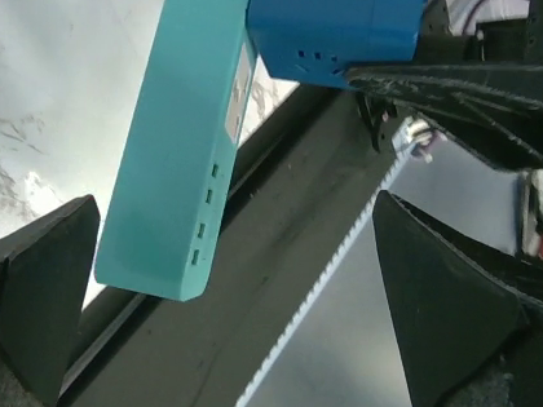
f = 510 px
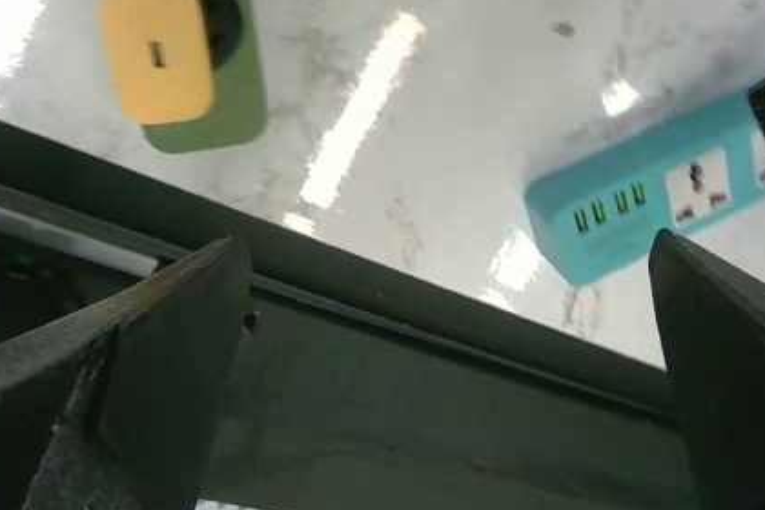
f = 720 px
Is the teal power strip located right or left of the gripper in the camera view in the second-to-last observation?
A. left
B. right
A. left
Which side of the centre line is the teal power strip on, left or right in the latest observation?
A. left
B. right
B. right
